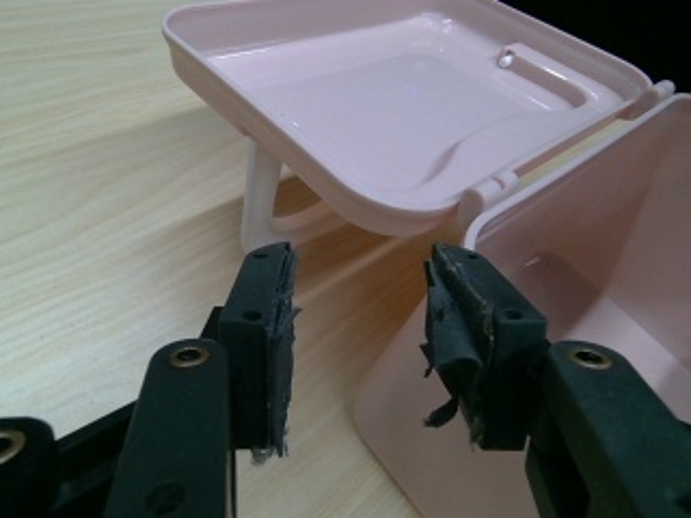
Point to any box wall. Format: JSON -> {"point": [620, 324]}
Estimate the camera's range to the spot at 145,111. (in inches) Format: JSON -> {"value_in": 12.2}
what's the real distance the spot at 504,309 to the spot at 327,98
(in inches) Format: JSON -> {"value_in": 6.9}
